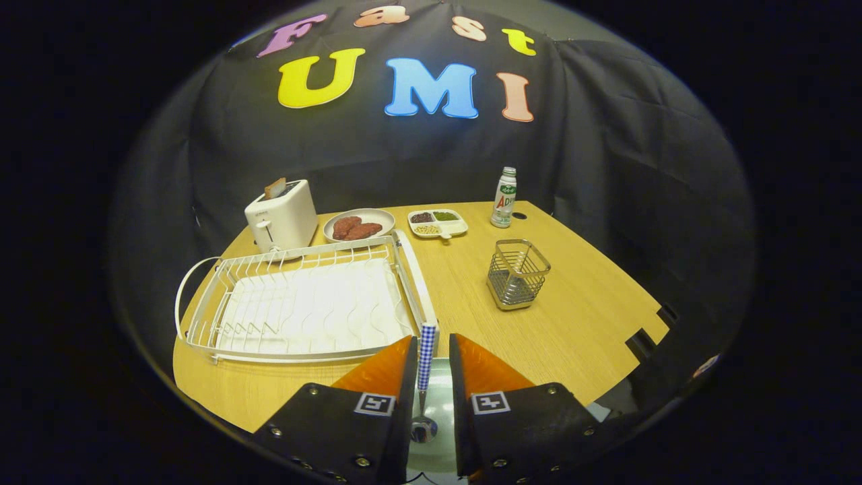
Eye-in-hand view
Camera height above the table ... 0.289 m.
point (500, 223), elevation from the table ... 0.017 m.
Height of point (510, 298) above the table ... 0.026 m.
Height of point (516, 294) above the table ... 0.034 m.
